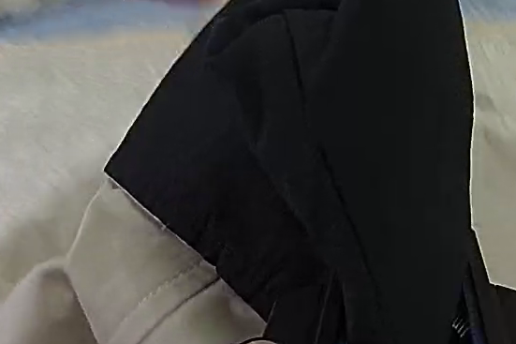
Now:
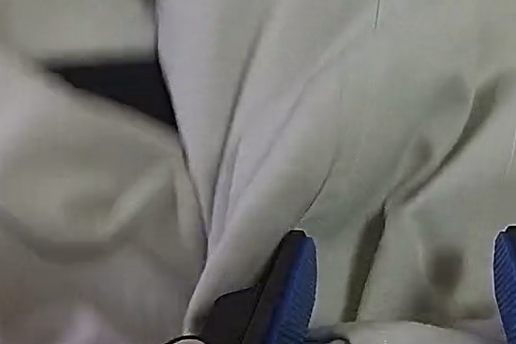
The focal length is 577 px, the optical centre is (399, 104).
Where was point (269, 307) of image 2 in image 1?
on the gripper
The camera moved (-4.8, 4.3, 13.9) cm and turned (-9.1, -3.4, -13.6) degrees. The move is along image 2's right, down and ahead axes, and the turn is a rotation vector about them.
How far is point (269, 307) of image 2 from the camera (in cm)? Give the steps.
Same point in image 1: it moves with the camera, so can't triangulate
Estimated depth: about 8.6 cm
